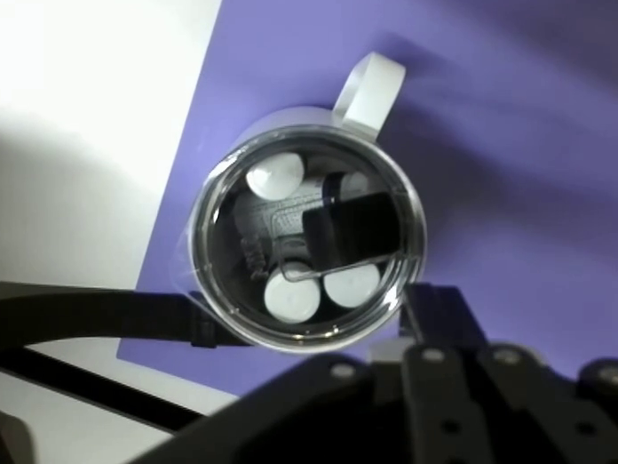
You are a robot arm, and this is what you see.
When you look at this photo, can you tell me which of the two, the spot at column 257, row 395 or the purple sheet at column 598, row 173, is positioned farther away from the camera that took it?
My answer is the purple sheet at column 598, row 173.
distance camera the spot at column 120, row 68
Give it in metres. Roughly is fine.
0.32 m.
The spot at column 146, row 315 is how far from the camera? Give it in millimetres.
Approximately 344 mm.
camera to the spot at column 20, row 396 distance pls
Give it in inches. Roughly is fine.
I'd estimate 14 in.
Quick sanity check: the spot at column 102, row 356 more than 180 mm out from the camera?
yes
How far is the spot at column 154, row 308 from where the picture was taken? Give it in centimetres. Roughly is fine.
Somewhere near 34 cm.
